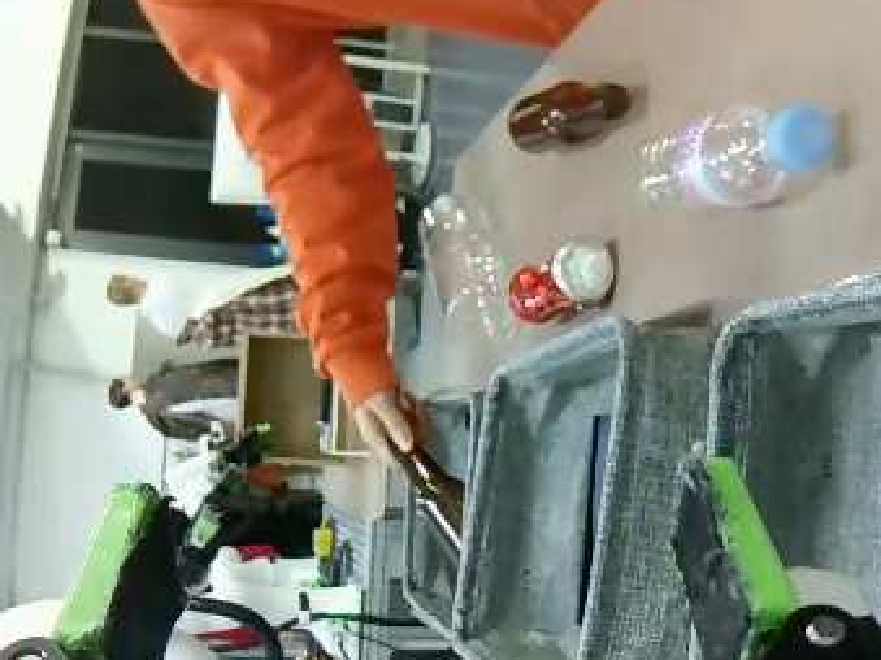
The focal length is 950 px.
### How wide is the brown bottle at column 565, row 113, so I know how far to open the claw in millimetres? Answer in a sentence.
For the brown bottle at column 565, row 113, the width is 52 mm.

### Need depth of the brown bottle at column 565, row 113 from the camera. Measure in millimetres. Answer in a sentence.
The brown bottle at column 565, row 113 lies at roughly 744 mm from the camera.

